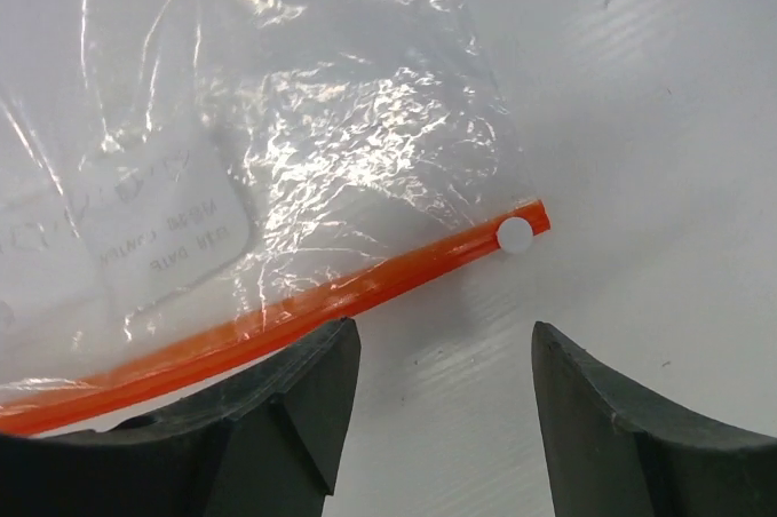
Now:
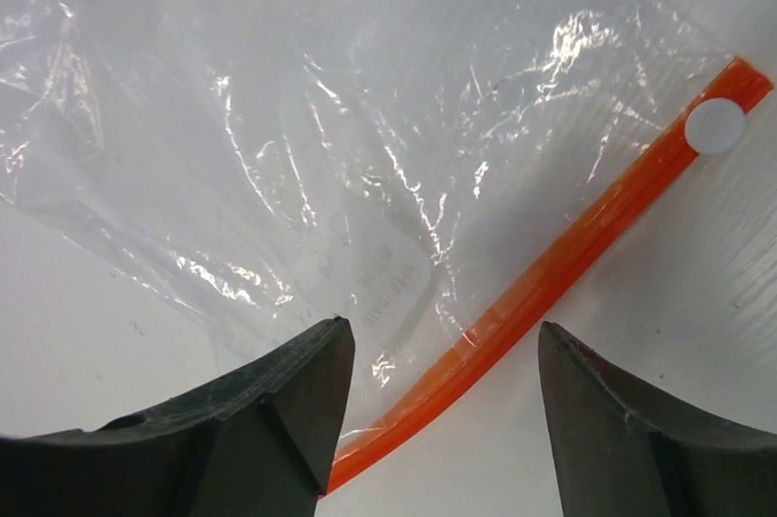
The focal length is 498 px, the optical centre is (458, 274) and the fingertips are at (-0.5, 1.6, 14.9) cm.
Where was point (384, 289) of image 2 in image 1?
[189, 240]
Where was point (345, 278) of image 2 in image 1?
[150, 211]
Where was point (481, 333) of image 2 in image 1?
[270, 318]
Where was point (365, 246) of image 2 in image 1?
[192, 192]
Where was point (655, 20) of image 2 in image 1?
[504, 139]
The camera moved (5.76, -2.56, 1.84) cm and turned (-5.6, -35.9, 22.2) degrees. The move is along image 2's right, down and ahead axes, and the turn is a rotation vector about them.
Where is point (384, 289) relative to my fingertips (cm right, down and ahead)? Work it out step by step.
Match in image 1: (189, 240)
Lens distortion: small
Corrected for the turn = (189, 240) rotated by (5.6, 35.9, -22.2) degrees = (514, 233)
Disparity in x = 514 − 384 = 130 px
Pixels from centre = 514 − 458 = 56 px
Depth = (focal length × move right − pixels from centre × move ahead) / disparity = (498 × 5.76 − 56 × 1.84) / 130 = (2868.48 − 103.04) / 130 = 2765.44 / 130 = 21.3 cm
Right of the camera = (x − centre x) × depth / focal length = (384 − 458) × 21.3 / 498 = -3.2 cm
Down from the camera = (y − centre y) × depth / focal length = (289 − 274) × 21.3 / 498 = 0.6 cm
From the fingertips = (right, down, depth) − fingertips = (-3.2, 0.6, 21.3) − (-0.5, 1.6, 14.9) = (-2.7, -1.0, 6.4) cm
Between the fingers? no
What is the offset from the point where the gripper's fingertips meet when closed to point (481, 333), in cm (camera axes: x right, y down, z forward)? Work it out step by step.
Match in image 1: (270, 318)
Lens distortion: small
Corrected for the turn = (270, 318) rotated by (5.6, 35.9, -22.2) degrees = (606, 273)
Disparity in x = 606 − 481 = 125 px
Pixels from centre = 606 − 458 = 148 px
Depth = (focal length × move right − pixels from centre × move ahead) / disparity = (498 × 5.76 − 148 × 1.84) / 125 = (2868.48 − 272.32) / 125 = 2596.16 / 125 = 20.8 cm
Right of the camera = (x − centre x) × depth / focal length = (481 − 458) × 20.8 / 498 = 1.0 cm
Down from the camera = (y − centre y) × depth / focal length = (333 − 274) × 20.8 / 498 = 2.5 cm
From the fingertips = (right, down, depth) − fingertips = (1.0, 2.5, 20.8) − (-0.5, 1.6, 14.9) = (1.5, 0.9, 5.9) cm
Between the fingers? no
